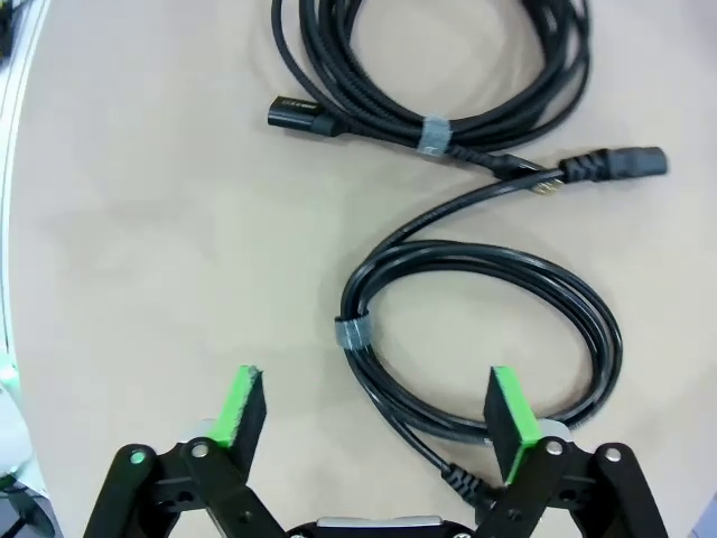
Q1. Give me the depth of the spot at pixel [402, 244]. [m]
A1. 0.18

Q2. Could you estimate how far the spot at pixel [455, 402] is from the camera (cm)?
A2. 21

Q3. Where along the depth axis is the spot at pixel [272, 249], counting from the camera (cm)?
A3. 19

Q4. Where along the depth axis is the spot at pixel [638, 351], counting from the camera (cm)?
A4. 20

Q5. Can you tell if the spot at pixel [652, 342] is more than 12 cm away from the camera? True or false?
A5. True.

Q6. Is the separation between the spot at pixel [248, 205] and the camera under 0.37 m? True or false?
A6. True.

